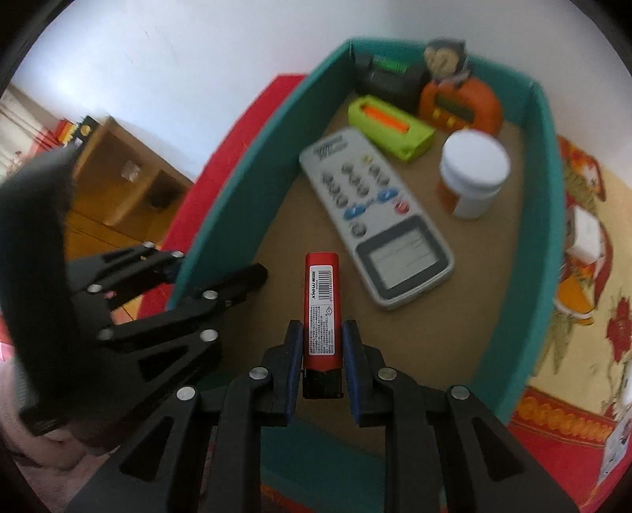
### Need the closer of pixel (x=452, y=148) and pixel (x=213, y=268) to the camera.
pixel (x=452, y=148)

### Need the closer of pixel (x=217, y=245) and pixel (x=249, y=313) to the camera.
pixel (x=217, y=245)

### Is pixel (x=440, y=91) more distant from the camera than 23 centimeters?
nope

